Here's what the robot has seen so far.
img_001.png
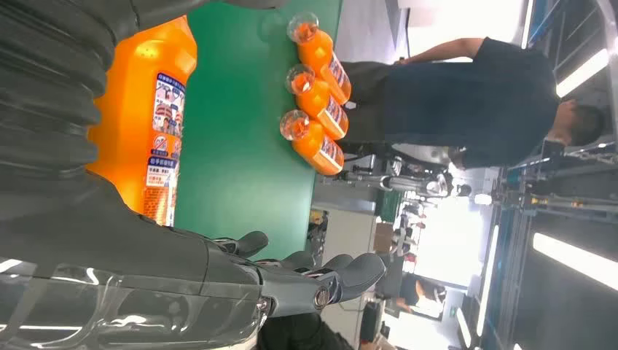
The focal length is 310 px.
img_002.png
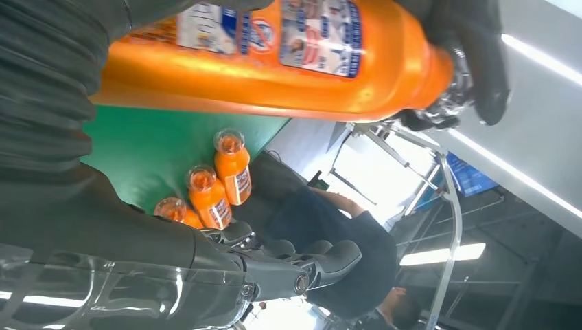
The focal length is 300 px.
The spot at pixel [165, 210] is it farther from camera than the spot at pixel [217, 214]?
no
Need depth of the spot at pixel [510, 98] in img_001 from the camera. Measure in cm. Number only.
84.6
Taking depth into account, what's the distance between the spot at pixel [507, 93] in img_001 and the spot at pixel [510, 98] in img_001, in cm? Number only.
1.6
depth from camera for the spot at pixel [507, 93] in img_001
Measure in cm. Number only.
84.5
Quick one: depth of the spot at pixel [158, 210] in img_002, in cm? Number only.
49.0
